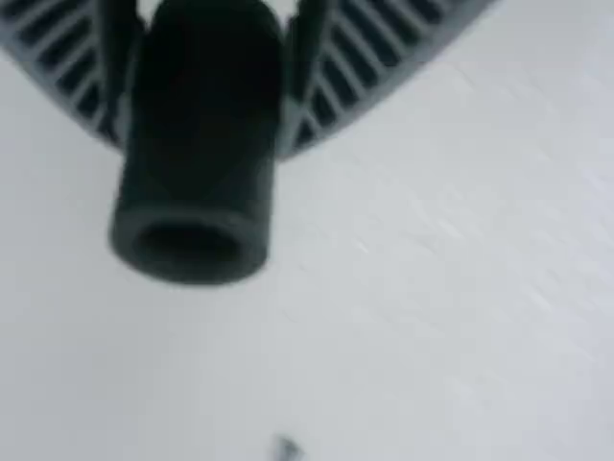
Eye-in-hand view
1. How far is pixel <522, 410> from me, looking through this camera?
About 24.1 cm.
2. From where this photo was taken, how far away is pixel <14, 406>?
About 23.9 cm.
